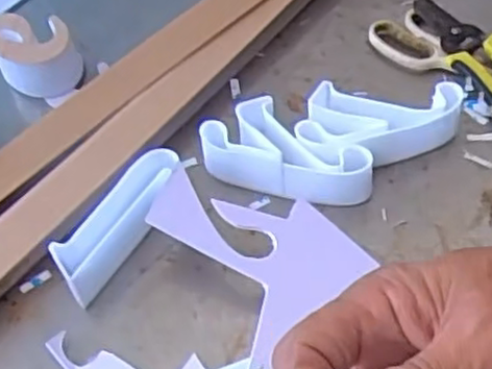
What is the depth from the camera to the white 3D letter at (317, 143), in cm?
60.0
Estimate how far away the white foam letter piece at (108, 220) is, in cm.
56.3
